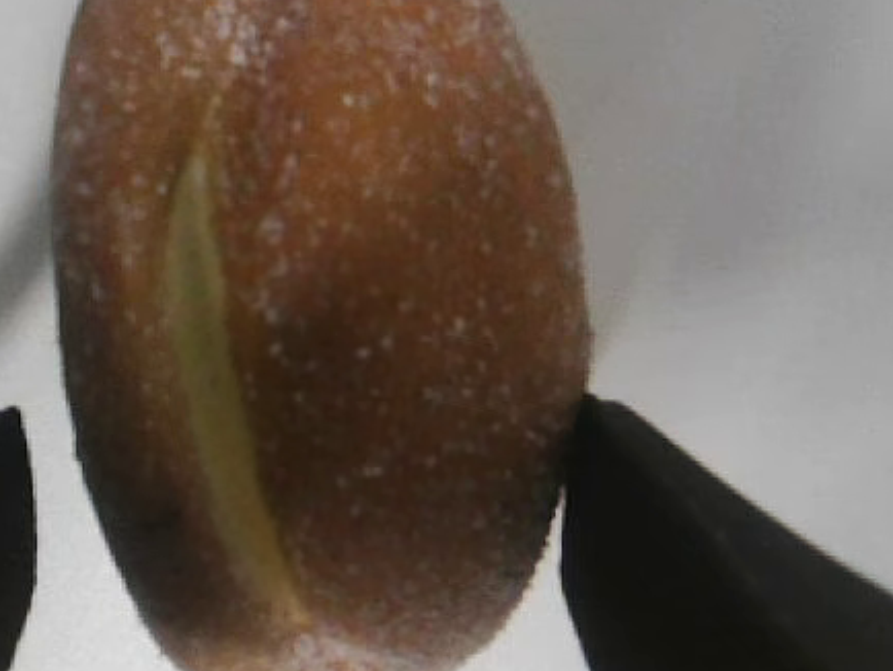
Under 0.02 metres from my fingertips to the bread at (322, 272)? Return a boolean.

False

